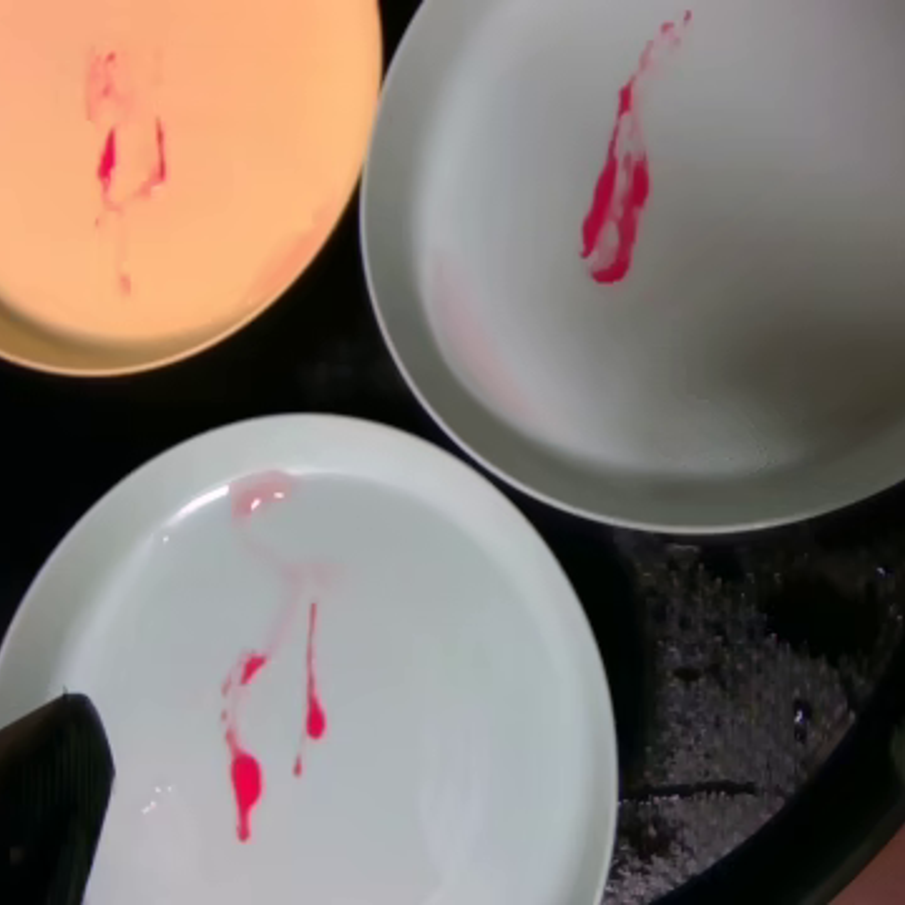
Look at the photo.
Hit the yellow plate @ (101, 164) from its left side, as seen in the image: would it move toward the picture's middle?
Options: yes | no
yes
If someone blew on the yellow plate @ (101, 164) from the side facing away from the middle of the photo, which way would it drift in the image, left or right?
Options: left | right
right
